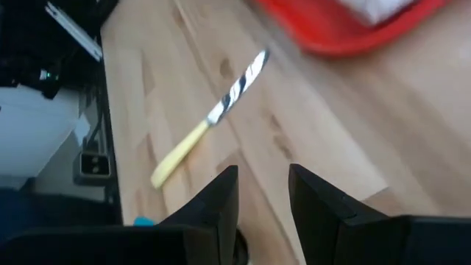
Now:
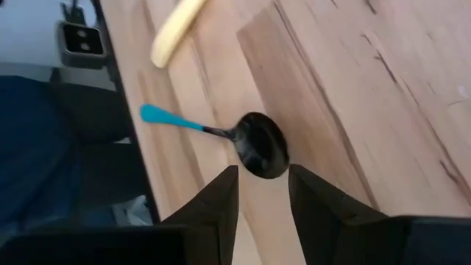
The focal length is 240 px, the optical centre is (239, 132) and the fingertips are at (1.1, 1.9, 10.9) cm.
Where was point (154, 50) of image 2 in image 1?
[155, 174]
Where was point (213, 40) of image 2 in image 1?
[198, 170]
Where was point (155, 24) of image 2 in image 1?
[157, 156]
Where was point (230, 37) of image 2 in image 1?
[211, 169]
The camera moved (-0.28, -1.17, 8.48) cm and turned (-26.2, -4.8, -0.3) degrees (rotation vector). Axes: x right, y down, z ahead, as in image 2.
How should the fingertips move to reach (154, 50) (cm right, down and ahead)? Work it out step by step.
Match in image 1: (155, 174)
Lens distortion: small
With the camera's turn undone = (155, 174) rotated by (26.2, 4.8, 0.3) degrees = (175, 62)
Shift in x = 175 - 154 = 21 px
Pixels from centre = 175 - 239 = -64 px
Depth = (focal length · move right - pixels from centre · move ahead) / shift = (240 · (-0.28) - (-64) · 8.48) / 21 = (-67.2 - (-542.72)) / 21 = 475.52 / 21 = 22.6 cm
Right of the camera = (x - centre x) · depth / focal length = (154 - 239) · 22.6 / 240 = -8.0 cm
Down from the camera = (y - centre y) · depth / focal length = (50 - 132) · 22.6 / 240 = -7.7 cm
From the fingertips = (right, down, depth) - fingertips = (-8.0, -7.7, 22.6) - (1.1, 1.9, 10.9) = (-9.1, -9.6, 11.7) cm
Would closing now pinch that exact spot? no
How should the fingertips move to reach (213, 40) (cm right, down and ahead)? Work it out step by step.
Match in image 1: (198, 170)
Lens distortion: small
With the camera's turn undone = (198, 170) rotated by (26.2, 4.8, 0.3) degrees = (218, 58)
Shift in y = 58 - 40 = 18 px
Pixels from centre = 58 - 132 = -74 px
Depth = (focal length · move down - pixels from centre · move ahead) / shift = (240 · (-1.17) - (-74) · 8.48) / 18 = (-280.8 - (-627.52)) / 18 = 346.72 / 18 = 19.3 cm
Right of the camera = (x - centre x) · depth / focal length = (213 - 239) · 19.3 / 240 = -2.1 cm
Down from the camera = (y - centre y) · depth / focal length = (40 - 132) · 19.3 / 240 = -7.4 cm
From the fingertips = (right, down, depth) - fingertips = (-2.1, -7.4, 19.3) - (1.1, 1.9, 10.9) = (-3.2, -9.3, 8.4) cm
Would closing now pinch that exact spot? no
